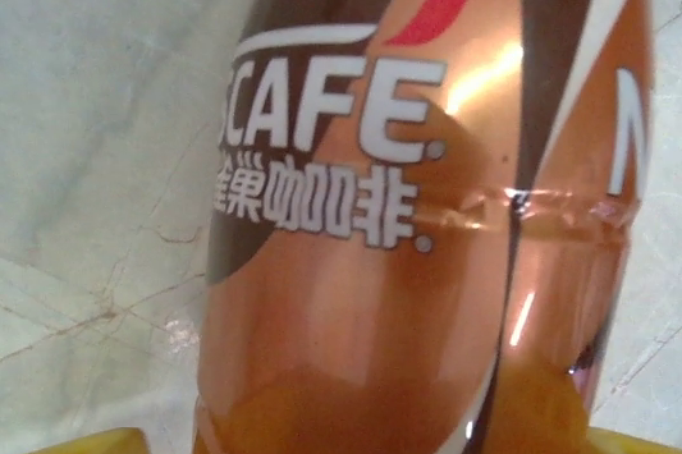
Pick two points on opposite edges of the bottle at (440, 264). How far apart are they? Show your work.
Real size ≈ 4.9 cm
Endpoints: (209, 246), (620, 278)
Apparent size = √((620 − 209)² + (278 − 246)²) = 412 px
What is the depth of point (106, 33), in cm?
8.1
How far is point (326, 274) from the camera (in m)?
0.050
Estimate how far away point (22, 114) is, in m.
0.081
